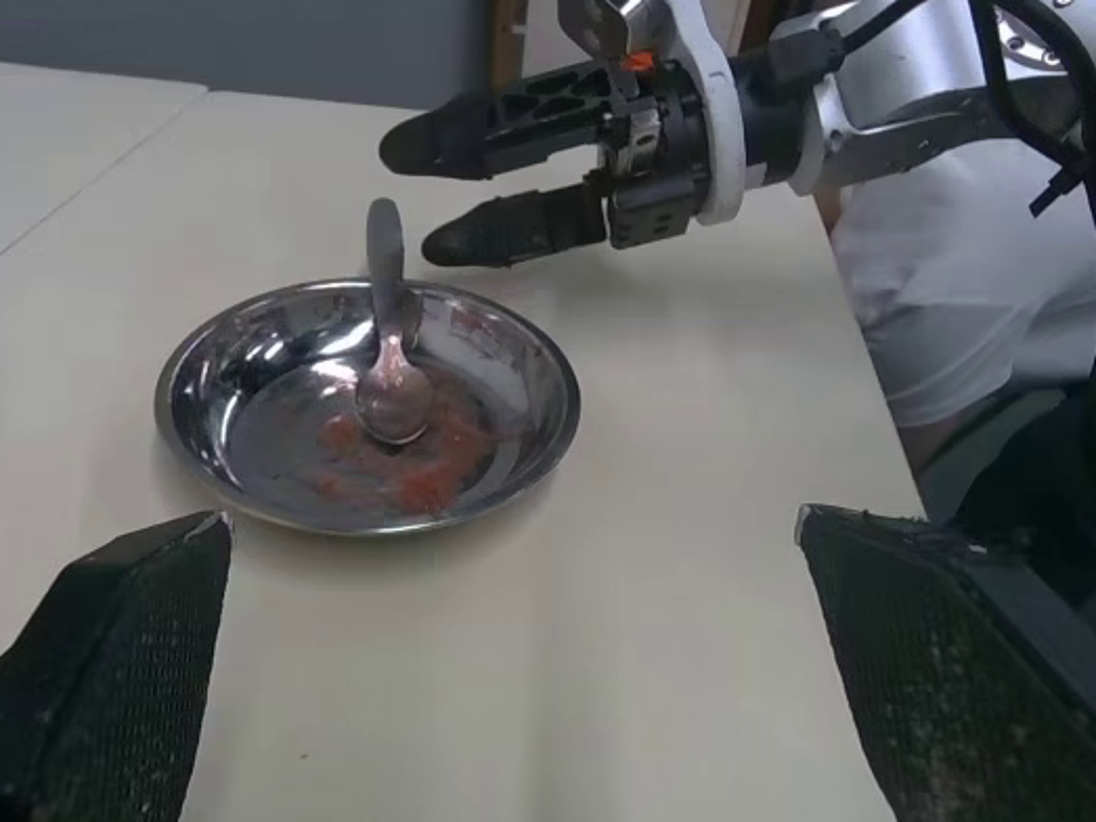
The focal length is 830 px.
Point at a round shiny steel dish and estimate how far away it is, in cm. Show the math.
Position in the image: (256, 414)
Endpoints: (156, 406), (579, 406)
Size in pixels = 579 - 156 = 423 px
Real size ≈ 13.6 cm
Distance = focal length × real size / size in pixels = 830 × 13.6 / 423 = 26.7 cm
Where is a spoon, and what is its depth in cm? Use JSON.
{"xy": [397, 393], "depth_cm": 29.0}
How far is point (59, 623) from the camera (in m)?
0.07
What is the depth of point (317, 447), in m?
0.28
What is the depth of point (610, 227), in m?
0.31
